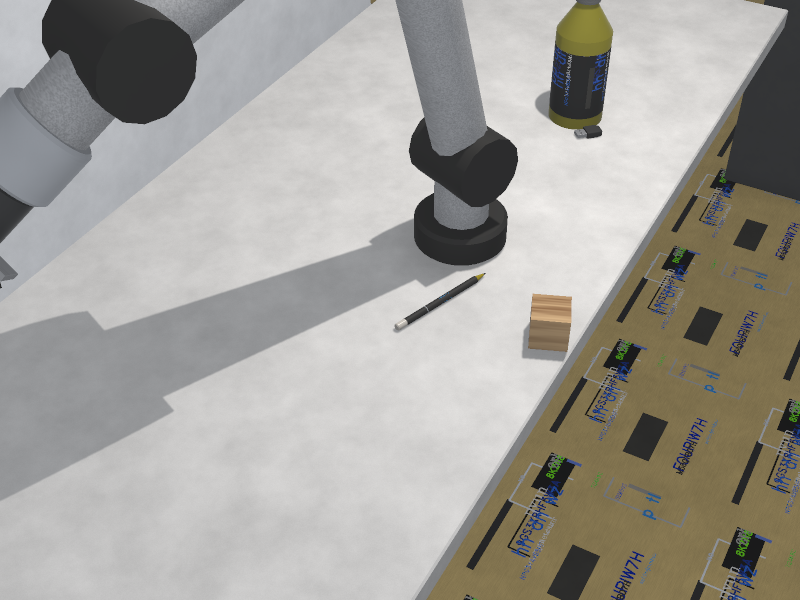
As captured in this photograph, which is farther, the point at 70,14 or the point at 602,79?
the point at 602,79

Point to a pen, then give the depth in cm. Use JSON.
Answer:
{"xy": [438, 302], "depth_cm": 112.5}

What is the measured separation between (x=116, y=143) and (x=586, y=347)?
1.149 m

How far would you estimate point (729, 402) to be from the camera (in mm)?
2172

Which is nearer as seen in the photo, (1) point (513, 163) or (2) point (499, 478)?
(2) point (499, 478)

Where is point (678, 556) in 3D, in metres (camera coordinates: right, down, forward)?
(0.478, 0.440, 1.902)

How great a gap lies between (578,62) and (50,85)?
730 mm

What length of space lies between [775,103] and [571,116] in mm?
1368

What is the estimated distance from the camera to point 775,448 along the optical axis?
208.3cm

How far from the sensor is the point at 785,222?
260.4 centimetres

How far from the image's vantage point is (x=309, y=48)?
1.855 m

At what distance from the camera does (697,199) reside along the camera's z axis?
267.4 centimetres

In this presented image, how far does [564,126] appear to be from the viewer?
4.521 ft

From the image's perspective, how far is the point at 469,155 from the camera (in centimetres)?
109.0

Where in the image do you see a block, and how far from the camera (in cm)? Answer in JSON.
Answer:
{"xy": [550, 322], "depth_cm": 105.7}

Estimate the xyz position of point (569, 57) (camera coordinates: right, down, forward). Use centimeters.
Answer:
(20.1, -28.8, 131.7)

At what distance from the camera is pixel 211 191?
128.3cm

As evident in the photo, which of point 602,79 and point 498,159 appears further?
point 602,79

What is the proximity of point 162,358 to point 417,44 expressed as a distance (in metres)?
0.386
